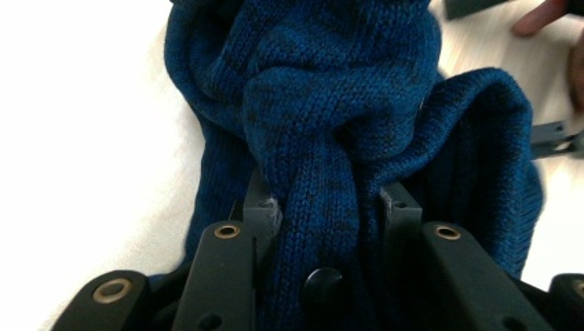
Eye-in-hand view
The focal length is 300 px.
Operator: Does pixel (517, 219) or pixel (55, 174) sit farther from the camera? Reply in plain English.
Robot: pixel (55, 174)
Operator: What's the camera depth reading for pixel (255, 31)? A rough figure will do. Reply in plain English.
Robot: About 8 cm from the camera.
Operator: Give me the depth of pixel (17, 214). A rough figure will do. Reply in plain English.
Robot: It's 12 cm away.
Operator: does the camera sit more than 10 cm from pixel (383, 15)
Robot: no
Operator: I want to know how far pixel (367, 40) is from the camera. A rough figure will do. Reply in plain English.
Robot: 8 cm from the camera.
